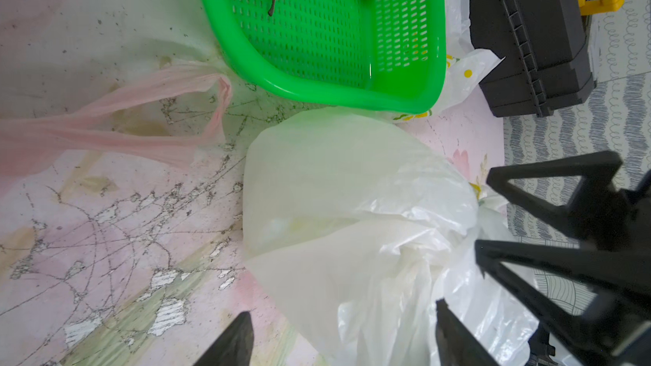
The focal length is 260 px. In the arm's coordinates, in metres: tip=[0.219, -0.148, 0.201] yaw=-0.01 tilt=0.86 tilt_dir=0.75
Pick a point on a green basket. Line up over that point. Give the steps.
Green basket: pixel (341, 49)
Where the gripper would land: (211, 250)
Error right in the picture ≈ 0.140 m
Error up in the picture ≈ 0.221 m
Picture right, in the arm's axes = (cos(yaw), sin(yaw)) = (cos(-0.01), sin(-0.01)) = (1.000, -0.010)
Picture up, in the arm's axes = (-sin(yaw), cos(yaw)) = (0.010, 1.000)
Move = error right × picture right + error up × picture up = 0.140 × (1.000, -0.010) + 0.221 × (0.010, 1.000) = (0.142, 0.220) m
New position = tip + move = (0.219, -0.148) + (0.142, 0.220) = (0.361, 0.072) m
Distance to move = √(0.142² + 0.220²) = 0.262 m
Lined up before moving (within 0.02 m)? 0.262 ≥ 0.02, so no
